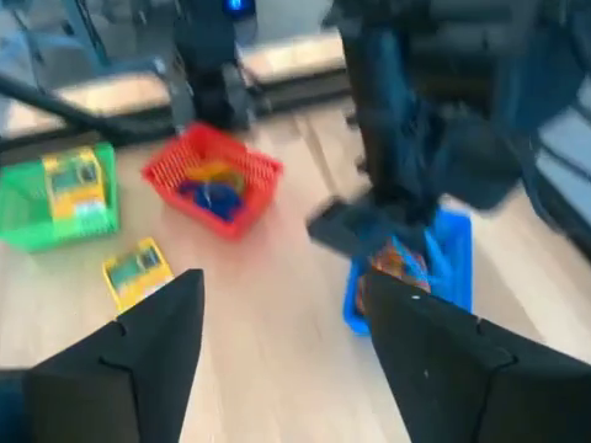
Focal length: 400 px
Input: Which side of the fingers is the small blue plastic tray near (448, 238) on, and how far over?
Output: right 21.1cm
Input: how far forward along the gripper's axis is the small blue plastic tray near (448, 238) relative to the finger tips
Output: around 31.8cm
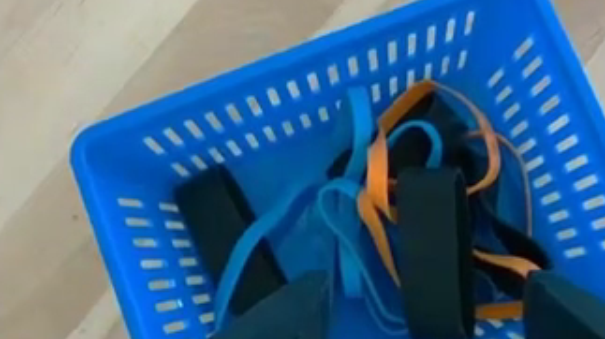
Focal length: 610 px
Input: Which side of the fingers is the blue plastic tray near (478, 38) on, and how far over?
Output: right 2.8cm
Input: how far forward along the gripper's axis is the blue plastic tray near (478, 38) relative to the finger tips
Output: around 12.4cm
